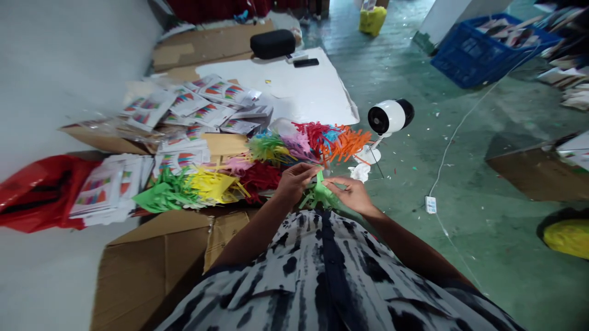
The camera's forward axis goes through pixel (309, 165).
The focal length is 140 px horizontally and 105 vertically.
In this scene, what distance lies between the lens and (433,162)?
1553mm

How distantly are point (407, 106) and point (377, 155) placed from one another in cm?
78.7

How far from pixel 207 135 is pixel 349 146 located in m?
0.619

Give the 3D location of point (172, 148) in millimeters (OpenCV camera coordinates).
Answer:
(-628, -106, 660)

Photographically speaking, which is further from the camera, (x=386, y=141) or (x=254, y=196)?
(x=386, y=141)

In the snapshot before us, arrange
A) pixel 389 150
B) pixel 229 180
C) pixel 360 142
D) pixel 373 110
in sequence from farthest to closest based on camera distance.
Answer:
pixel 389 150 > pixel 373 110 > pixel 360 142 > pixel 229 180

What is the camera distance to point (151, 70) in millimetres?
924

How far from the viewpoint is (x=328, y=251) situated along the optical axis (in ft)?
0.924

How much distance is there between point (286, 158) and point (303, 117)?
31.3cm

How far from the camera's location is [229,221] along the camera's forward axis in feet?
2.369

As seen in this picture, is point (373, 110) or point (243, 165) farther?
point (373, 110)

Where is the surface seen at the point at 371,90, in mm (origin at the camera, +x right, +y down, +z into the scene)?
(797, -1297, 1867)

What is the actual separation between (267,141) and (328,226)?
0.470 m

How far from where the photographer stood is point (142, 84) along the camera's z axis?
2.241 feet

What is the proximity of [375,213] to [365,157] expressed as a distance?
1248mm

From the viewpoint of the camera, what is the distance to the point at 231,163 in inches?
24.25

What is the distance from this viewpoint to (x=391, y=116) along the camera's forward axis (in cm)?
89.5

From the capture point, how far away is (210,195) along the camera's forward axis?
2.012 ft

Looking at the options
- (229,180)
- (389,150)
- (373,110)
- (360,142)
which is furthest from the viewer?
(389,150)

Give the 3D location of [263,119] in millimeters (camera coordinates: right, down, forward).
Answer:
(-229, -309, 719)

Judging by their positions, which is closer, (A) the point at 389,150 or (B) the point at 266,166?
(B) the point at 266,166

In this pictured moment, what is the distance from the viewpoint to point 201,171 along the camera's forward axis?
629mm

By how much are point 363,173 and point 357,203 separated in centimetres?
32.0
